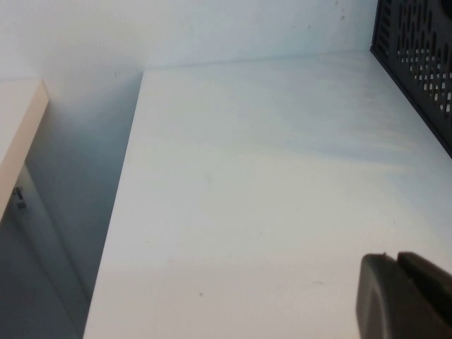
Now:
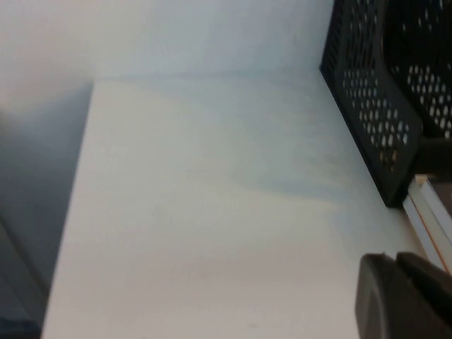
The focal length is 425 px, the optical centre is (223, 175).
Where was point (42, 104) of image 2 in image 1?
[94, 96]
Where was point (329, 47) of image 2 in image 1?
[380, 24]
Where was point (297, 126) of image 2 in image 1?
[351, 99]
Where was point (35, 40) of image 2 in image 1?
[89, 28]
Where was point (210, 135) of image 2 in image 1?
[259, 110]
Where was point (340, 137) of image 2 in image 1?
[400, 106]
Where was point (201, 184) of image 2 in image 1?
[252, 151]
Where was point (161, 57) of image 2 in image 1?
[208, 42]
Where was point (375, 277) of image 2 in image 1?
on the gripper
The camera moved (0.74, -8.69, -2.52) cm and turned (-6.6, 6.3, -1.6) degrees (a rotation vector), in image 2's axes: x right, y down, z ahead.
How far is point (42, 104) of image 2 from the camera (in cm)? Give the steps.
Match in image 1: (94, 96)
Lens distortion: small
Without the rotation = (94, 96) rotated by (6.6, -6.3, 1.6) degrees = (39, 35)
Shift in y = 35 − 104 = -69 px
Pixels from centre = 35 − 175 = -140 px
Depth = (focal length × move down − pixels from centre × move ahead) / shift = (425 × (-8.69) − (-140) × (-2.52)) / (-69) = (-3693.25 − 352.8) / (-69) = -4046.05 / (-69) = 58.6 cm
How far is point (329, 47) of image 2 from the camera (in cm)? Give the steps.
Match in image 1: (380, 24)
Lens distortion: small
Without the rotation = (380, 24) rotated by (6.6, -6.3, 1.6) degrees = (340, -23)
Shift in y = -23 − 47 = -70 px
Pixels from centre = -23 − 175 = -198 px
Depth = (focal length × move down − pixels from centre × move ahead) / shift = (425 × (-8.69) − (-198) × (-2.52)) / (-70) = (-3693.25 − 498.96) / (-70) = -4192.21 / (-70) = 59.9 cm
